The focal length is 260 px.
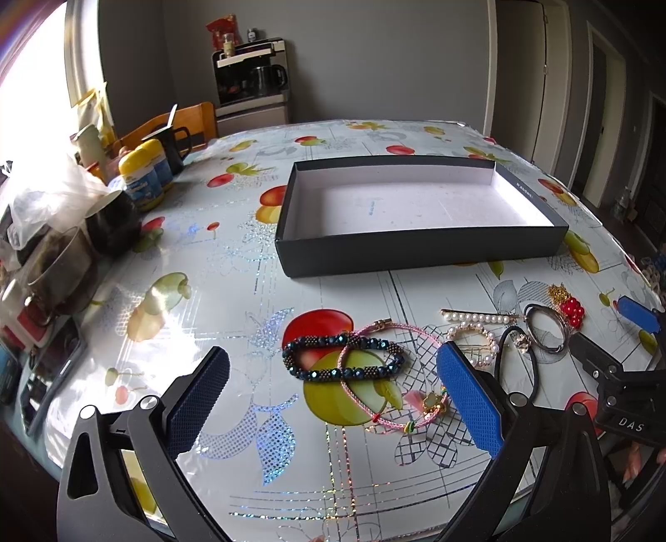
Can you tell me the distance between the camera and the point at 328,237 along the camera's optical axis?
0.18 metres

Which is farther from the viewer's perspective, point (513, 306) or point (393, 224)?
point (393, 224)

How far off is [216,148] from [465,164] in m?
0.58

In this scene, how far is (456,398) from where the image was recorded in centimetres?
8.5

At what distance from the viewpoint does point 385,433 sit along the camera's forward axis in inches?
4.81

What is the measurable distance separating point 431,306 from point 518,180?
23.1 cm

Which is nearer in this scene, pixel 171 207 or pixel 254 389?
pixel 254 389

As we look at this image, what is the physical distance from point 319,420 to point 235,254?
7.02 inches

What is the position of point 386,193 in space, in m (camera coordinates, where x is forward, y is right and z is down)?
(0.301, 0.065, -0.101)

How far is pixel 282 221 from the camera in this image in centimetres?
21.2

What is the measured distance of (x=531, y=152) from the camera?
1.67 m

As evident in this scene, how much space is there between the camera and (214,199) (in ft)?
1.13

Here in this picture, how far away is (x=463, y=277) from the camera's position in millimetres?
200

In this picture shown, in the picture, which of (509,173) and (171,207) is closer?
(509,173)

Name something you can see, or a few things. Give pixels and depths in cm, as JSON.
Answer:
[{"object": "box", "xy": [416, 250], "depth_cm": 19.7}]

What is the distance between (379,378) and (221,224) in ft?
0.82

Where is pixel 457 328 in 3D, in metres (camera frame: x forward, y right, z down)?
(0.165, 0.088, 0.037)

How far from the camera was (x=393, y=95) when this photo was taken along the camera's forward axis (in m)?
1.21
